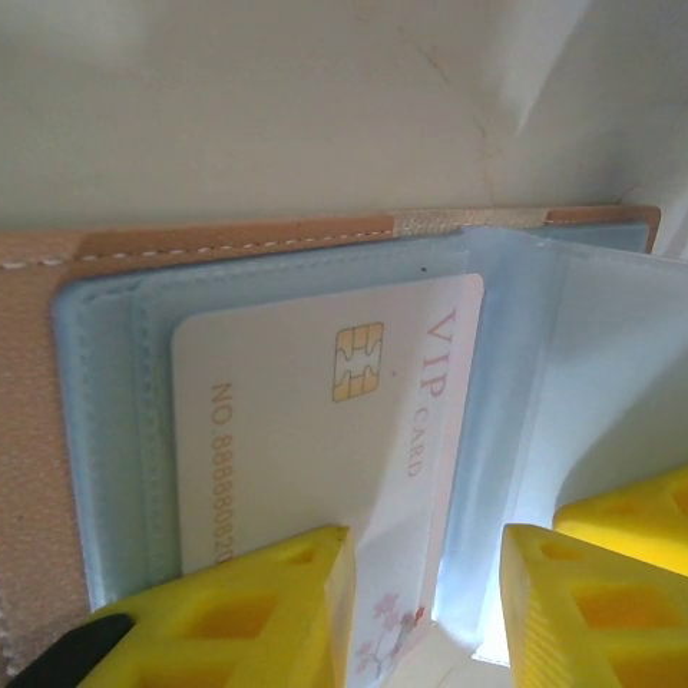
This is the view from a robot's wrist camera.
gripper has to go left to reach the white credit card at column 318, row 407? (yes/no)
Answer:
Yes
